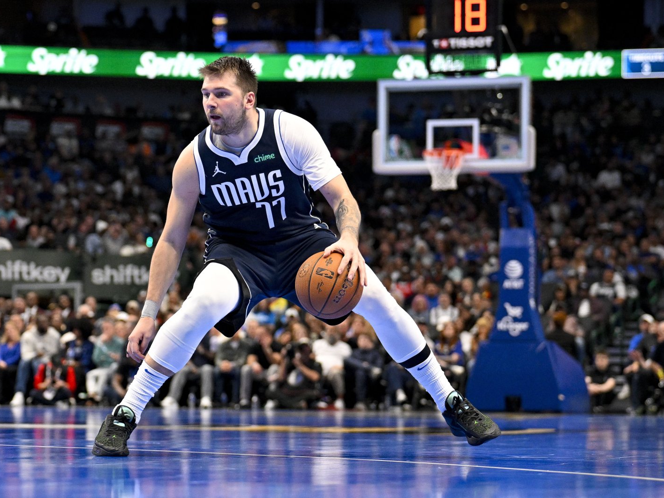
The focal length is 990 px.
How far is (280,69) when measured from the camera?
26.2m

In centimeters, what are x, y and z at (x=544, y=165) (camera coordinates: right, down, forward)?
(535, -209, 2476)

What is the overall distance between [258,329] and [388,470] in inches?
393

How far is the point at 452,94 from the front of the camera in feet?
41.3

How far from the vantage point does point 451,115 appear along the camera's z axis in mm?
12788

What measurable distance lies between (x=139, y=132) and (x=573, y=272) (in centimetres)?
1504

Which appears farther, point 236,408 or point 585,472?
point 236,408

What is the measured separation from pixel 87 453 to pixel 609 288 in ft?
40.7

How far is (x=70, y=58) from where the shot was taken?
25113 mm

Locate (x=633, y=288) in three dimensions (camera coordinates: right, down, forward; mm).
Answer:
(5088, 668, 16607)

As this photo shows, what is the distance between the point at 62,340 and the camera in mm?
14986

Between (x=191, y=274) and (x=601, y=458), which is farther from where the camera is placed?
(x=191, y=274)

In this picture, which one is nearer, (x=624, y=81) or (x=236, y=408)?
(x=236, y=408)

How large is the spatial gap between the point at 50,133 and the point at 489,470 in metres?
23.5

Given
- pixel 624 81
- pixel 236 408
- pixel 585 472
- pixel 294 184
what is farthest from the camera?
pixel 624 81

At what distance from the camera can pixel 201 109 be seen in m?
28.2

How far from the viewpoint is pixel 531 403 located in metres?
11.9

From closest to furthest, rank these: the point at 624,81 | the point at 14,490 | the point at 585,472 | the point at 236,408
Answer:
the point at 14,490, the point at 585,472, the point at 236,408, the point at 624,81

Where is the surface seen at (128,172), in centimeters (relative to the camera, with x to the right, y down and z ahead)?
(-511, -193, 2478)

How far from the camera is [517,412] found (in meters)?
12.0

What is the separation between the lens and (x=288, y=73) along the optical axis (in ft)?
85.9

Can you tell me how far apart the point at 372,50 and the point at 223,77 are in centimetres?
2224

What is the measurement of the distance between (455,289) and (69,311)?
6473 mm
